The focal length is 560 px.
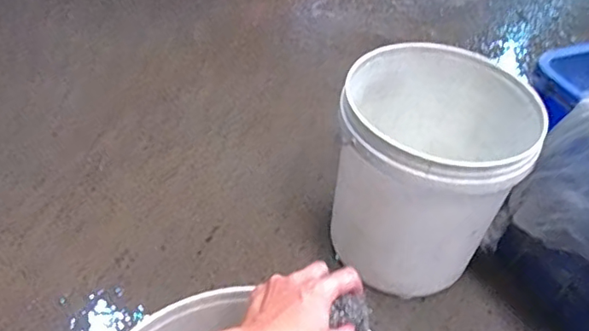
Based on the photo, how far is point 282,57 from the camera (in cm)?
157.4

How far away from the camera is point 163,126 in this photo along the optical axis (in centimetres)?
128.2

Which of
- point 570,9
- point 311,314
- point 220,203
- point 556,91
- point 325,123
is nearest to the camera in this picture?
point 311,314

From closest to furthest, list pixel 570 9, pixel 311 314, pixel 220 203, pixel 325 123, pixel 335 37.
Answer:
pixel 311 314 → pixel 220 203 → pixel 325 123 → pixel 335 37 → pixel 570 9

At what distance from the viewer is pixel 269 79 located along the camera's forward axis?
1.492 meters

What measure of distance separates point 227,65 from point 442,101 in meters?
0.693

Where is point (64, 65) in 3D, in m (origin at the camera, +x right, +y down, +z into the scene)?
(-0.607, -0.265, 1.479)

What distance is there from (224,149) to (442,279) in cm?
54.2

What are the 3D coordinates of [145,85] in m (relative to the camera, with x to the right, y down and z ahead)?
(-0.374, -0.201, 1.406)

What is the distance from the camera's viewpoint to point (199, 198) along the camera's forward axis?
112.1 cm

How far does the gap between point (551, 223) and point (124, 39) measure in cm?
123.3

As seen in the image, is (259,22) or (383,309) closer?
(383,309)

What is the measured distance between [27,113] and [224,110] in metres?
0.447

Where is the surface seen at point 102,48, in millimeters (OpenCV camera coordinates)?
(-534, -327, 1559)

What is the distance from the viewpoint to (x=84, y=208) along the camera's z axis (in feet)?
3.533

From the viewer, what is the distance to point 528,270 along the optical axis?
1003mm

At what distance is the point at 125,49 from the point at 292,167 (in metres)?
0.666

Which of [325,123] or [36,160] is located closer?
[36,160]

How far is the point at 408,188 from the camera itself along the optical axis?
0.790 meters

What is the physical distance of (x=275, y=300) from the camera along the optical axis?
473 mm

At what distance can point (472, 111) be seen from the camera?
1022mm

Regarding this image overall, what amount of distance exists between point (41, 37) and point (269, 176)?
86.4 centimetres

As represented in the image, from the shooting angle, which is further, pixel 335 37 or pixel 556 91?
pixel 335 37
